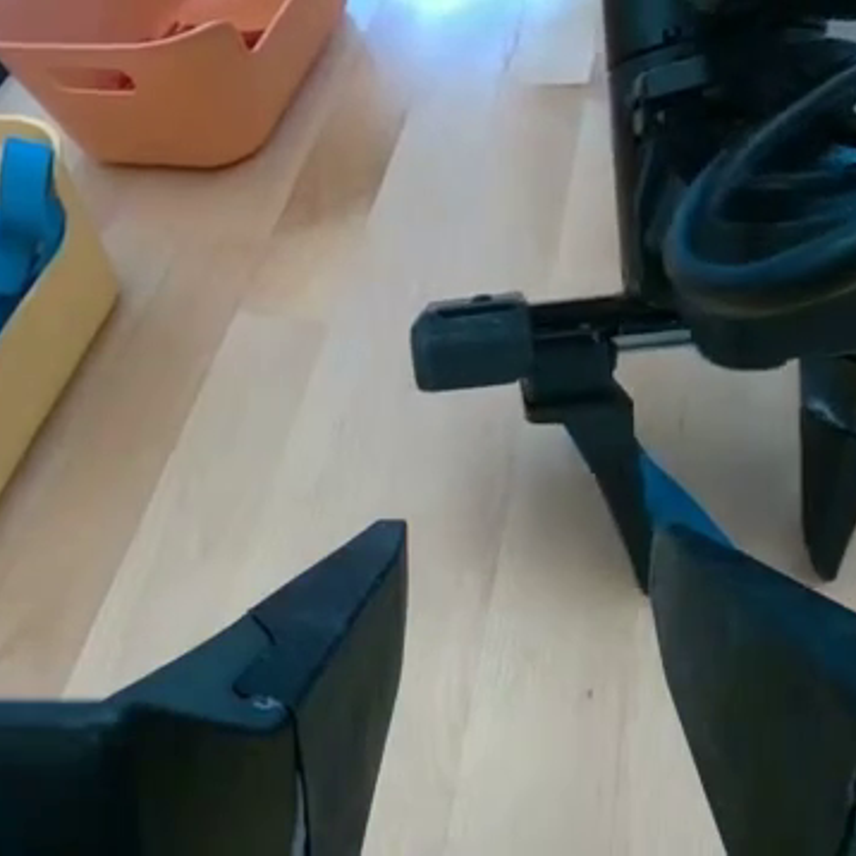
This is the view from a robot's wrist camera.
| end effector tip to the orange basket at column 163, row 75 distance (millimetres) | 342 |
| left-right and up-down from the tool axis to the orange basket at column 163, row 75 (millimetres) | left by 144; up by 90 |
